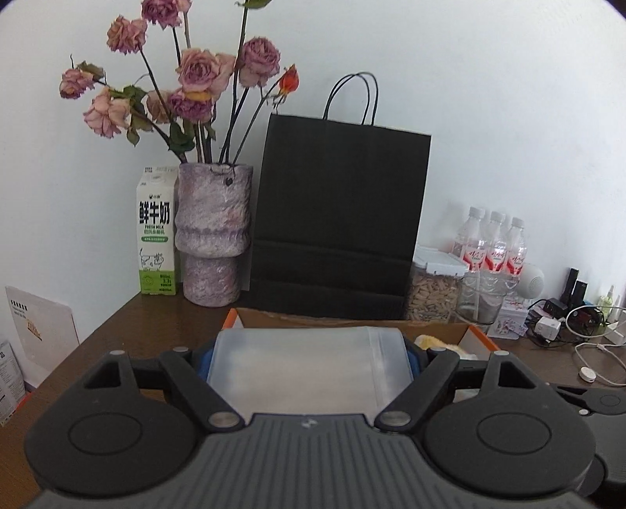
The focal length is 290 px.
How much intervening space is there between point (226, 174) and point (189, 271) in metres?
0.181

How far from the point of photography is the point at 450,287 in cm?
46.7

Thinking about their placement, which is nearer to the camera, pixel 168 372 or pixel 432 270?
pixel 168 372

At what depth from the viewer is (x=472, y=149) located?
0.504 metres

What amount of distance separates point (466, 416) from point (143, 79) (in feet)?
2.315

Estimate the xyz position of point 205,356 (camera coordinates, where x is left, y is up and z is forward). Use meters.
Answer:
(0.043, -0.038, 0.110)

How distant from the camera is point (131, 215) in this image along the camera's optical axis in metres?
0.548

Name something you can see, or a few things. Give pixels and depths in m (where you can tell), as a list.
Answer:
- frosted zip bag [309,380]
- milk carton [157,243]: 0.467 m
- orange-rimmed cardboard box [479,335]: 0.342 m

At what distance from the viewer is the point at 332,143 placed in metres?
0.415

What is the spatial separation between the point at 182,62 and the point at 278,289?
14.46 inches

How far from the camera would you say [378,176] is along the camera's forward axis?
0.419 metres

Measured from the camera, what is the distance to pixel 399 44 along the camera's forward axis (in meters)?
0.442

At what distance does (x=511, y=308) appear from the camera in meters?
0.461

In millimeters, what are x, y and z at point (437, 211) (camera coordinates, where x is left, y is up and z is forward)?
(-255, 103, 545)

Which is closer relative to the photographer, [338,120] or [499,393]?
[499,393]

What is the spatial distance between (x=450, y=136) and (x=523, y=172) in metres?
0.211

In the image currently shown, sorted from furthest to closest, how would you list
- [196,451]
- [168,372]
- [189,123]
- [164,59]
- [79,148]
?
[79,148], [164,59], [189,123], [168,372], [196,451]

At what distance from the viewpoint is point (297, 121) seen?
16.14 inches
